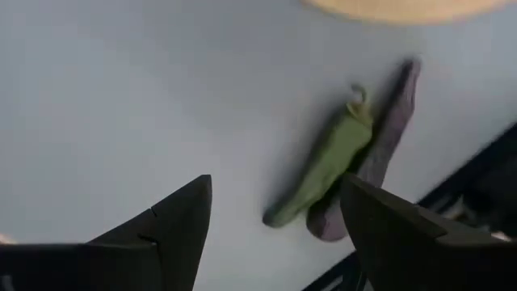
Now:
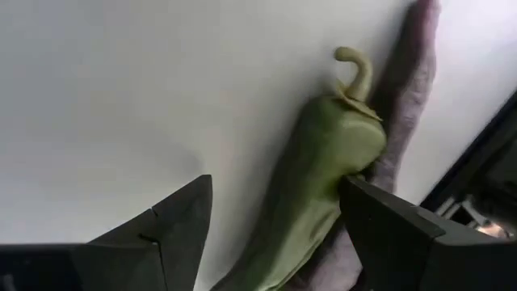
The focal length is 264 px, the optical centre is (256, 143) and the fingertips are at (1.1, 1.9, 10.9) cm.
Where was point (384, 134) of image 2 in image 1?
[374, 133]
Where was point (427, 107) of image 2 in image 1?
[410, 124]
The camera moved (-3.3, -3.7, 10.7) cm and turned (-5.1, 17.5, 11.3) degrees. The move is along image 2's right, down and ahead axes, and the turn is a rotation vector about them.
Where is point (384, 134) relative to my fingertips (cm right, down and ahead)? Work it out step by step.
Same point in image 1: (374, 133)
Lens distortion: small
Corrected for the turn = (374, 133) rotated by (5.1, -17.5, -11.3) degrees = (282, 97)
Disparity in x = 282 - 384 = -102 px
Pixels from centre = 282 - 256 = 26 px
Depth = (focal length × move right - pixels from centre × move ahead) / disparity = (264 × (-3.3) - 26 × 10.7) / (-102) = (-871.2 - 278.2) / (-102) = -1149.4 / (-102) = 11.3 cm
Right of the camera = (x - centre x) × depth / focal length = (384 - 256) × 11.3 / 264 = 5.5 cm
Down from the camera = (y - centre y) × depth / focal length = (134 - 143) × 11.3 / 264 = -0.4 cm
From the fingertips = (right, down, depth) - fingertips = (5.5, -0.4, 11.3) - (1.1, 1.9, 10.9) = (4.4, -2.3, 0.4) cm
Between the fingers? no
